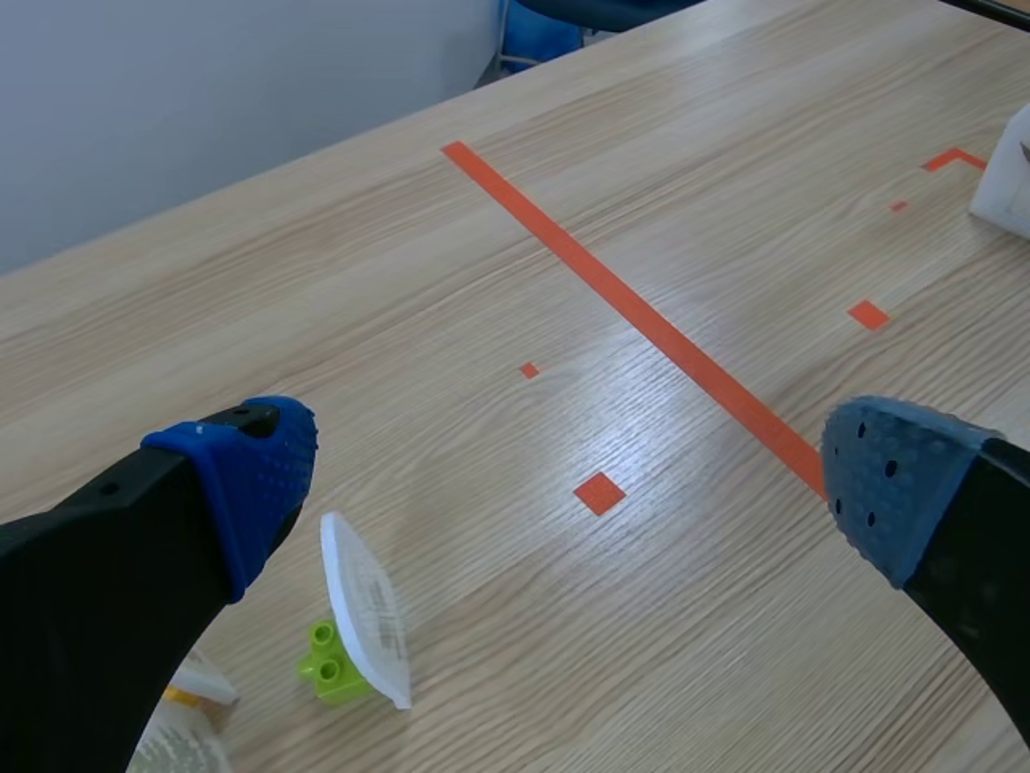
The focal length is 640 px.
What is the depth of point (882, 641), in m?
0.28
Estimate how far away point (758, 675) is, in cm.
27.1
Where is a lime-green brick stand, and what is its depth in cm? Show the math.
Location: (338, 680)
Edges: (309, 634), (347, 700)
Size in pixels = √((347 − 309)² + (700 − 634)²) = 76 px
Real size ≈ 3.1 cm
Depth = focal length × real size / size in pixels = 640 × 3.1 / 76 = 26.1 cm
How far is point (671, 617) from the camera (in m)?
0.29
